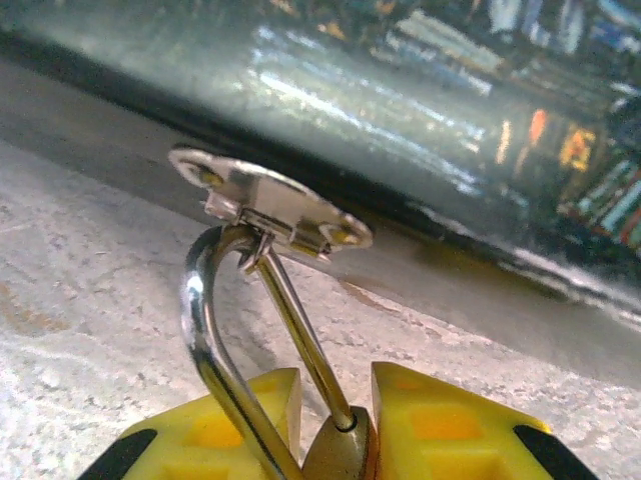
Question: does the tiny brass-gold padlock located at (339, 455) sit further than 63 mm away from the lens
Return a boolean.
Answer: True

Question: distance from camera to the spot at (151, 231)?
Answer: 113 mm

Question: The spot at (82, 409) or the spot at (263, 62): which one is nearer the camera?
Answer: The spot at (263, 62)

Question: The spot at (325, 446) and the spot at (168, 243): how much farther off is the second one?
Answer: 31 mm

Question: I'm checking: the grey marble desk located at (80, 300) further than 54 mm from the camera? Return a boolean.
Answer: True

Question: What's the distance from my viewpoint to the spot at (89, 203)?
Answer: 111 mm

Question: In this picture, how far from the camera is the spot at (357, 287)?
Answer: 120 mm

